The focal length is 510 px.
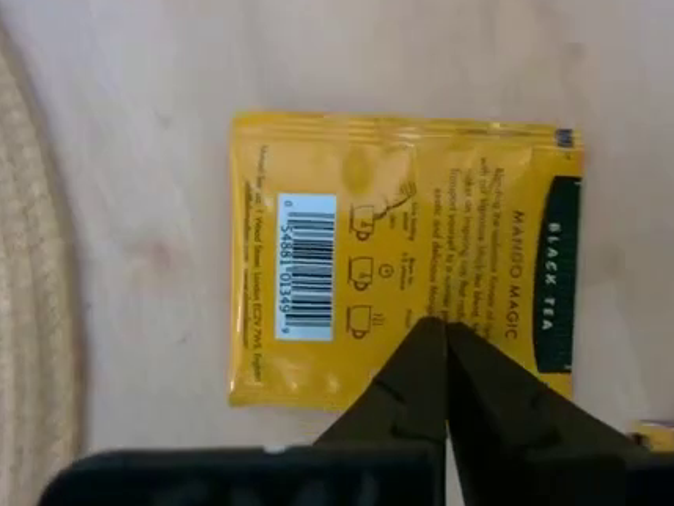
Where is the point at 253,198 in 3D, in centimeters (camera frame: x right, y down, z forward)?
(-1.7, -1.1, 11.0)

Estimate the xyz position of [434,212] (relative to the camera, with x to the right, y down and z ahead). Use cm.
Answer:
(2.1, -0.8, 10.5)

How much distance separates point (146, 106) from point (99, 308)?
4.6 centimetres

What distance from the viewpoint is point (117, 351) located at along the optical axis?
0.12m

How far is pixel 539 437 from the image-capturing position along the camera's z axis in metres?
0.06

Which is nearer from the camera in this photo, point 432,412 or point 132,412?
point 432,412

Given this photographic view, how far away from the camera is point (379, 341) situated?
4.24 inches

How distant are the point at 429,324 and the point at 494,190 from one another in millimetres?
31

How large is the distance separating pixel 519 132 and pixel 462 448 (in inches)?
2.50

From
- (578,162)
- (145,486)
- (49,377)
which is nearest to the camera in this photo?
(145,486)

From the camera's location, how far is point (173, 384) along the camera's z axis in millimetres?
119

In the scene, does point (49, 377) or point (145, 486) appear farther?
point (49, 377)

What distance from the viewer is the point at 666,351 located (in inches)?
4.11

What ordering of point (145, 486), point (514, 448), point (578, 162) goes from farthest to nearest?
point (578, 162) → point (514, 448) → point (145, 486)

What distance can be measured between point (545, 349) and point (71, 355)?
4.13 inches

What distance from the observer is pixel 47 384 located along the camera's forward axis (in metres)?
0.12

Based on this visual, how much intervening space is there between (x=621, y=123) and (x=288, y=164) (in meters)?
0.07

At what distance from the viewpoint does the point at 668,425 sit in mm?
105

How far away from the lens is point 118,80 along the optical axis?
118 millimetres

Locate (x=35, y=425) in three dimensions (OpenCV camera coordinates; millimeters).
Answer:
(-67, 39, 123)

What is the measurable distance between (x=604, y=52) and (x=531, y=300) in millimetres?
56

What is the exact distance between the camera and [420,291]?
10.6 centimetres

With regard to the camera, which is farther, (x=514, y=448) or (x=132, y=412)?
(x=132, y=412)
